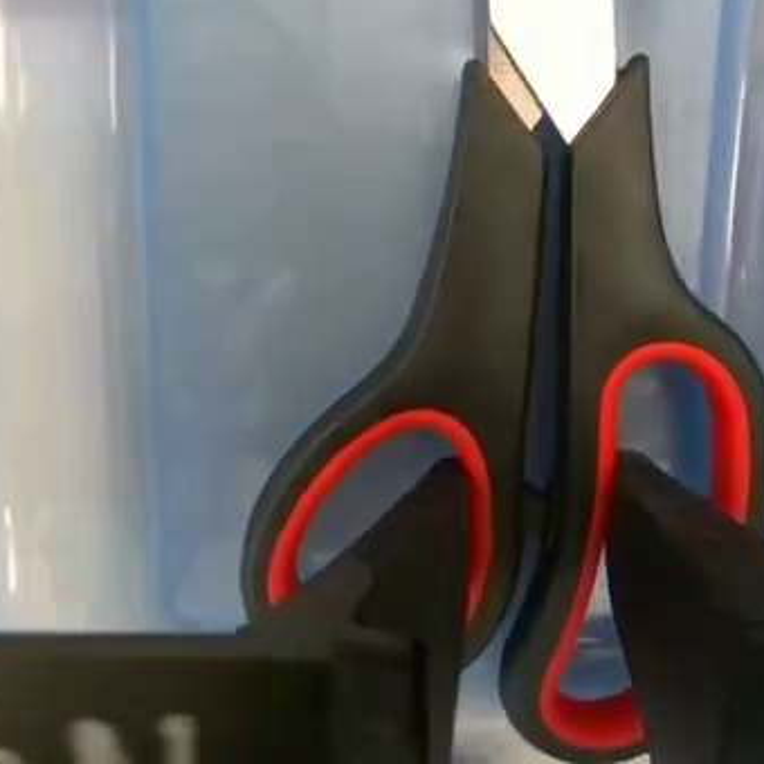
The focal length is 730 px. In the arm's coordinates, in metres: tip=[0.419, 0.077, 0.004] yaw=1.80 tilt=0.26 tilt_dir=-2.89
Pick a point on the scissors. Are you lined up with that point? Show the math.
Scissors: pixel (517, 441)
Spot straight below the gripper: (530, 487)
Offset right in the image ≈ -0.002 m
Offset up in the image ≈ 0.009 m
Image right, in the arm's axes = (cos(yaw), sin(yaw)) = (cos(1.80), sin(1.80)) = (-0.227, 0.974)
Image up, in the arm's axes = (-sin(yaw), cos(yaw)) = (-0.974, -0.227)
Move = offset right × image right + offset up × image up = -0.002 × (-0.227, 0.974) + 0.009 × (-0.974, -0.227) = (-0.008, -0.004) m
New position = tip + move = (0.419, 0.077) + (-0.008, -0.004) = (0.411, 0.073) m
Length of the move = √((-0.008)² + (-0.004)²) = 0.009 m
Lined up (within 0.02 m)? 0.009 < 0.02, so yes
